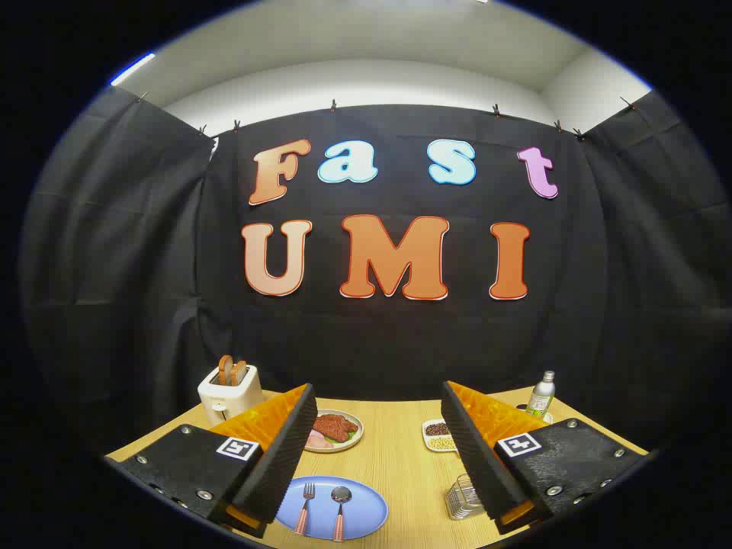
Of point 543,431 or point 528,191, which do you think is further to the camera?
point 528,191

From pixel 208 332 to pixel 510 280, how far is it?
3.881ft

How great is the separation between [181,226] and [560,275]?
5.082 ft

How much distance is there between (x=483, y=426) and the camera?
79mm

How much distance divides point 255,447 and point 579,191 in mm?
1203

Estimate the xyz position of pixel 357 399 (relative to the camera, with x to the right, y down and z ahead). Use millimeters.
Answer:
(-33, 505, 783)

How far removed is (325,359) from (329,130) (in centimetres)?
99.9

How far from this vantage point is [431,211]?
775mm

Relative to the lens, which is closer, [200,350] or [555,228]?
[555,228]

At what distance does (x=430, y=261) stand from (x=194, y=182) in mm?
1112

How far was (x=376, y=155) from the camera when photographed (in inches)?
31.81

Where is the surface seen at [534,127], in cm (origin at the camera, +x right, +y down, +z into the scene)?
(73.5, -77.0, 72.0)

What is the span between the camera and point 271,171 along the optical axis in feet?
2.85

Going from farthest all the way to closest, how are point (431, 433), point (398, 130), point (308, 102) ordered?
point (308, 102) → point (398, 130) → point (431, 433)

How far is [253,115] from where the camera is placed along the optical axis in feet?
2.99

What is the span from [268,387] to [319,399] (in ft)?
0.99

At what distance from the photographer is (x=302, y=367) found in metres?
0.82

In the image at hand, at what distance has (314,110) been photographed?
2.812 ft

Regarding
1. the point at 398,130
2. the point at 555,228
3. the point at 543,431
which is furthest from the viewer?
the point at 398,130

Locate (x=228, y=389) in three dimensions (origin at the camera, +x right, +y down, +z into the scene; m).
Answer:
(-0.304, 0.280, 0.428)

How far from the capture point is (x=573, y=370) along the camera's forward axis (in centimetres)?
67.8

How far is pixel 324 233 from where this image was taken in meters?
0.82

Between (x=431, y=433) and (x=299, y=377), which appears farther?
(x=299, y=377)
